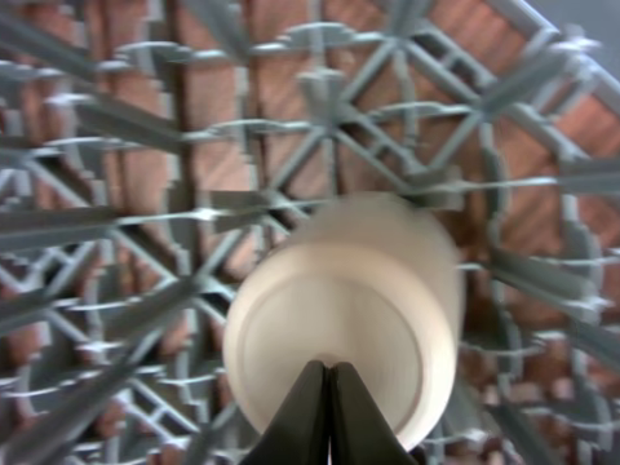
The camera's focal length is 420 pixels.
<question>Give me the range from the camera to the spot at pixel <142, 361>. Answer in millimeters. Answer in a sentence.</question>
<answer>Measured from the camera, the spot at pixel <142, 361> is 214 mm away.</answer>
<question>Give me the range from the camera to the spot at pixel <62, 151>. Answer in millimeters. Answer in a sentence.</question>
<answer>Measured from the camera, the spot at pixel <62, 151> is 209 mm away.</answer>
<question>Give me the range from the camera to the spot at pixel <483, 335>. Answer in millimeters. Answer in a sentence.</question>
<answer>Measured from the camera, the spot at pixel <483, 335> is 202 mm away.</answer>
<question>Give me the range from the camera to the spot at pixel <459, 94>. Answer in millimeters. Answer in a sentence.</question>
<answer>Measured from the camera, the spot at pixel <459, 94> is 195 mm away.</answer>
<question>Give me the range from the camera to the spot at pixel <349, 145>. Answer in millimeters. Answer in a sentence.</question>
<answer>Measured from the camera, the spot at pixel <349, 145> is 198 mm away.</answer>
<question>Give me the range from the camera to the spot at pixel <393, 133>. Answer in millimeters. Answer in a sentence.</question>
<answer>Measured from the camera, the spot at pixel <393, 133> is 197 mm away.</answer>
